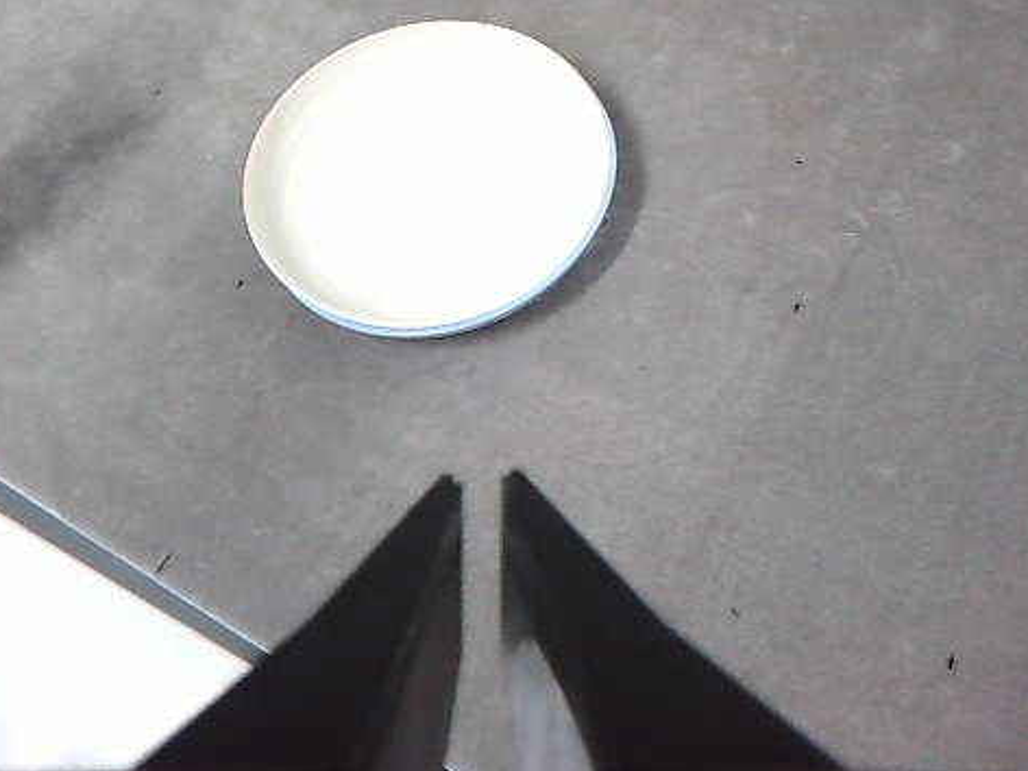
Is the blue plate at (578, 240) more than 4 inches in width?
Yep.
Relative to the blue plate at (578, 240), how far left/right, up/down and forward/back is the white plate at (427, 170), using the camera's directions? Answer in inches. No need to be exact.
left: 3, up: 2, forward: 2
